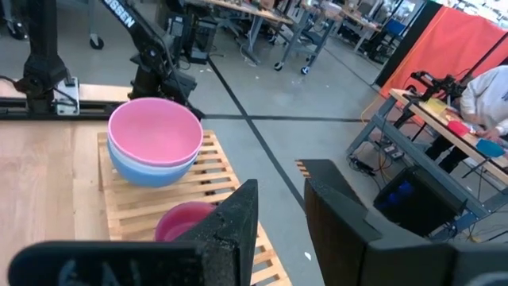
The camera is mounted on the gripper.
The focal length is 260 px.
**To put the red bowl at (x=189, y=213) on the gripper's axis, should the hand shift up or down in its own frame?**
down

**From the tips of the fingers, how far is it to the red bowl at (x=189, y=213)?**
322mm

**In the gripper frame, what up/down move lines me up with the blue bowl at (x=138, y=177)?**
down: 134mm

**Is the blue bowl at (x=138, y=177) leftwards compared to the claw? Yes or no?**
yes

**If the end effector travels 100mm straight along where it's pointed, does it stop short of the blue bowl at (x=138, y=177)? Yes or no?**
yes

